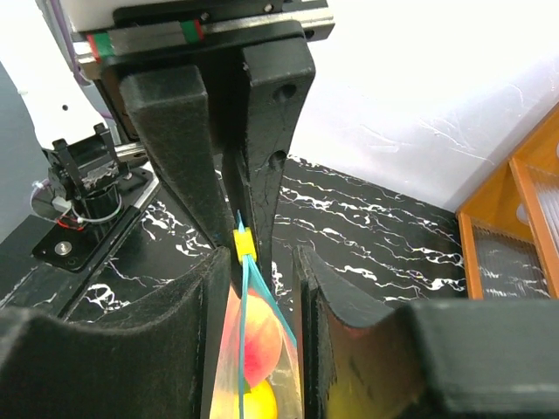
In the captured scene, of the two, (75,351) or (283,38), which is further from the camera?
(283,38)

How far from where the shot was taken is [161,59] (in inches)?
3.67

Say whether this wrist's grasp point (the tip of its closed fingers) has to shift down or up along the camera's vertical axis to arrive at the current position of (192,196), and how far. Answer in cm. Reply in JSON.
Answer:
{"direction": "up", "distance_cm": 2.3}

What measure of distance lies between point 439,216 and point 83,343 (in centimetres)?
68.6

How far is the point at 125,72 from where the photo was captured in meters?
0.09

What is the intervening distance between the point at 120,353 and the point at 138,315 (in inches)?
1.01

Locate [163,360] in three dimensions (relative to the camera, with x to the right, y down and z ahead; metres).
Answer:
(-0.021, 0.027, 0.062)

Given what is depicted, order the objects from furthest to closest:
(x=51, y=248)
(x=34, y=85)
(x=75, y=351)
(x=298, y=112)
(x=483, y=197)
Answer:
(x=483, y=197)
(x=51, y=248)
(x=34, y=85)
(x=298, y=112)
(x=75, y=351)

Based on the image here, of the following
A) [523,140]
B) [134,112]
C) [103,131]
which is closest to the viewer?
[134,112]

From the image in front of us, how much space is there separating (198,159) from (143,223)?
43.3 centimetres

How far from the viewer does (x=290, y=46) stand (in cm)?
10.5

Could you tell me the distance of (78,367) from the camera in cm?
4.1

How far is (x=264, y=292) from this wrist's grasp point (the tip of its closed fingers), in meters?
0.02

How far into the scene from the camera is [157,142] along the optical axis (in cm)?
10.5

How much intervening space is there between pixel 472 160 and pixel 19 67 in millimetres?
654

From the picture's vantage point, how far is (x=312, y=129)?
659mm

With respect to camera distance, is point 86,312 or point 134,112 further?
point 86,312

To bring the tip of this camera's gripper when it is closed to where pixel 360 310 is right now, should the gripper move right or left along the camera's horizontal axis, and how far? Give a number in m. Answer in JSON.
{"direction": "right", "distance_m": 0.026}

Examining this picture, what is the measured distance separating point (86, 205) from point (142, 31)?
422 mm

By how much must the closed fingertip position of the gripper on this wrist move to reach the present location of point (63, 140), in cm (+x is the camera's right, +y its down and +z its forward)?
(-22.7, -9.6, 22.0)

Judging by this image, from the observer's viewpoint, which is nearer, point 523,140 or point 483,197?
point 523,140

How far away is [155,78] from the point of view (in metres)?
0.09

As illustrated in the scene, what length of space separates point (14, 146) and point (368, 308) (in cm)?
67.5

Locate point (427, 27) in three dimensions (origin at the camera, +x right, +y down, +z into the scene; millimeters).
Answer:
(207, -260, 477)

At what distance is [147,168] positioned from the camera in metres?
0.57

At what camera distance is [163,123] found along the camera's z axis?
0.10 m

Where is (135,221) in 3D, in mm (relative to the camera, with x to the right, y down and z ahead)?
(-215, 13, 511)
